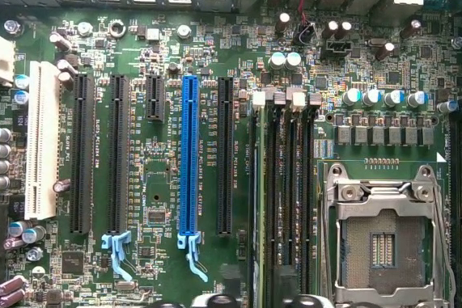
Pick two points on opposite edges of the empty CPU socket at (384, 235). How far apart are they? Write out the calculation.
Physical size ≈ 6.1 cm
Opposite edges: (336, 235), (438, 235)
Apparent size = 438 − 336 = 102 px
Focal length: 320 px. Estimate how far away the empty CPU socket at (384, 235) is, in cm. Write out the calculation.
Distance from the camera = focal length × physical size / apparent size = 320 × 6.1 / 102 = 19.1 cm
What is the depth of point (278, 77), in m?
0.194
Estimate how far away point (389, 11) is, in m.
0.180
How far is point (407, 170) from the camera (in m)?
0.196
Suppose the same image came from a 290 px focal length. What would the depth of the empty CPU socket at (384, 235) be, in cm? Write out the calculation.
Distance from the camera = focal length × physical size / apparent size = 290 × 6.1 / 102 = 17.3 cm
